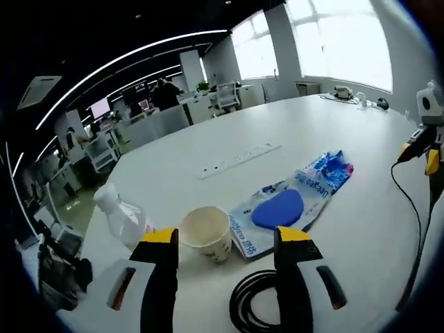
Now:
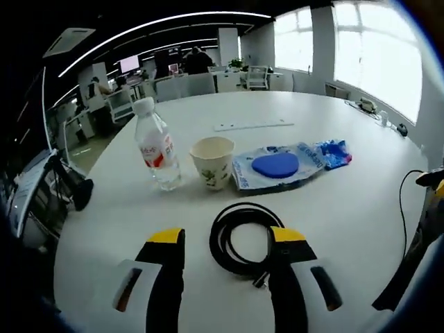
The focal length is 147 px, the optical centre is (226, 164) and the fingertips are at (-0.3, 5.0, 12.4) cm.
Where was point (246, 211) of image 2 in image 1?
[261, 280]
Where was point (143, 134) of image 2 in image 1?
[118, 230]
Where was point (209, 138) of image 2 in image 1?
[198, 209]
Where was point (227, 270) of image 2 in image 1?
out of view
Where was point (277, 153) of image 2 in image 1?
[276, 194]
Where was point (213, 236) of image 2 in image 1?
[233, 314]
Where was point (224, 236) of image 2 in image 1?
[244, 309]
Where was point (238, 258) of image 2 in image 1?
[261, 324]
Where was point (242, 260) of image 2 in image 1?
[265, 325]
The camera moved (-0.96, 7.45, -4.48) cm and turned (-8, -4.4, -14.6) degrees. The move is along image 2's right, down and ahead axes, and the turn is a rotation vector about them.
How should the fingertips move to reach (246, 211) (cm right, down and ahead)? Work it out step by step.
Match in image 1: (261, 280)
Lens distortion: too large to triangulate
Depth by eye ≈ 21.9 cm
Right of the camera ≈ 3.2 cm
Down from the camera ≈ 7.3 cm
From the fingertips = (right, down, depth) - fingertips = (3.2, 7.3, 21.9) - (-0.3, 5.0, 12.4) = (3.5, 2.3, 9.5) cm
If I closed now, would that point be between the fingertips? no
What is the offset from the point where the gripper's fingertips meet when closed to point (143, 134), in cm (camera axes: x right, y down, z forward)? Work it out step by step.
Match in image 1: (118, 230)
Lens distortion: too large to triangulate
Depth by eye ≈ 19.3 cm
Right of the camera ≈ -12.4 cm
Down from the camera ≈ -4.6 cm
From the fingertips = (right, down, depth) - fingertips = (-12.4, -4.6, 19.3) - (-0.3, 5.0, 12.4) = (-12.1, -9.6, 6.9) cm
If I closed now, would that point be between the fingertips? no
